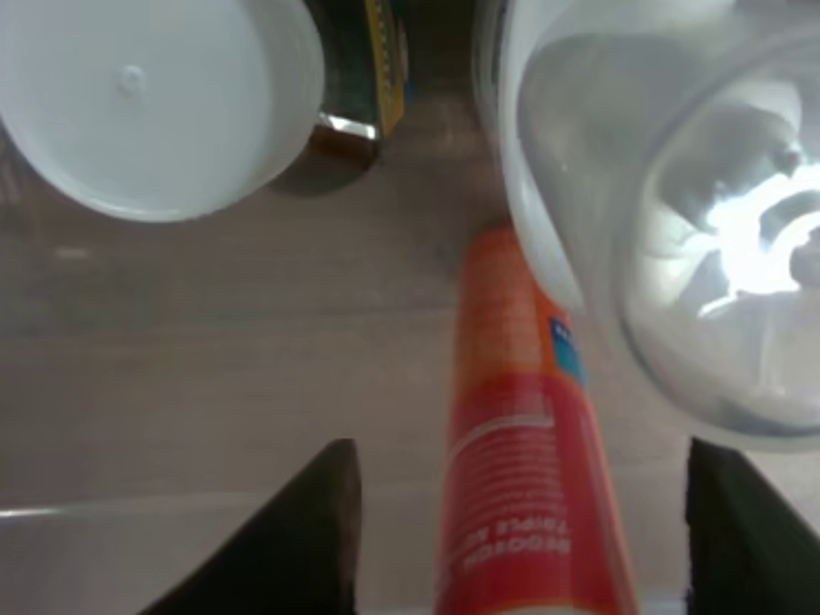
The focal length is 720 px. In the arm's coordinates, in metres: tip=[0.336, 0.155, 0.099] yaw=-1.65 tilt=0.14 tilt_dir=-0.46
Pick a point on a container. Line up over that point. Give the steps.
Container: pixel (84, 373)
Where the gripper would land: (477, 234)
Error right in the image ≈ -0.114 m
Error up in the image ≈ -0.044 m
Image right, in the arm's axes = (cos(yaw), sin(yaw)) = (cos(-1.65), sin(-1.65)) = (-0.079, -0.997)
Image up, in the arm's axes = (-sin(yaw), cos(yaw)) = (0.997, -0.079)
Move = error right × image right + error up × image up = -0.114 × (-0.079, -0.997) + (-0.044) × (0.997, -0.079) = (-0.035, 0.117) m
Target = tip + move = (0.336, 0.155) + (-0.035, 0.117) = (0.301, 0.272) m
Distance to move = √((-0.035)² + 0.117²) = 0.122 m
Lined up already (within 0.02 m)? 0.122 ≥ 0.02, so no
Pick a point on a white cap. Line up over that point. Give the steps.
White cap: pixel (157, 65)
Where the gripper would land: (477, 234)
Error right in the image ≈ -0.033 m
Error up in the image ≈ 0.055 m
Image right, in the arm's axes = (cos(yaw), sin(yaw)) = (cos(-1.65), sin(-1.65)) = (-0.079, -0.997)
Image up, in the arm's axes = (-sin(yaw), cos(yaw)) = (0.997, -0.079)
Move = error right × image right + error up × image up = -0.033 × (-0.079, -0.997) + 0.055 × (0.997, -0.079) = (0.057, 0.029) m
Target = tip + move = (0.336, 0.155) + (0.057, 0.029) = (0.393, 0.184) m
Distance to move = √(0.057² + 0.029²) = 0.064 m
Lined up already (within 0.02 m)? 0.064 ≥ 0.02, so no
